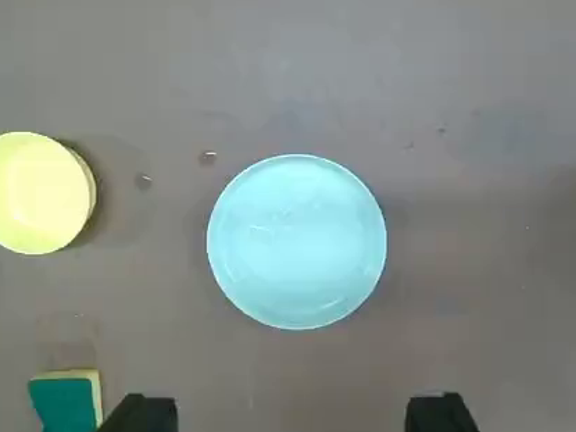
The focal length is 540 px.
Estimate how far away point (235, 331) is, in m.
0.590
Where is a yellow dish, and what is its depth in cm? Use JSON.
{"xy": [31, 190], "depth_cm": 55.3}
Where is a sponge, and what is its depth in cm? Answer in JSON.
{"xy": [63, 413], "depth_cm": 57.8}
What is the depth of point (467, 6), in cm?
52.6
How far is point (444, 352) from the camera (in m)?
0.597
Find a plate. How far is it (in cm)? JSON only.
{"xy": [297, 241], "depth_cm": 56.8}
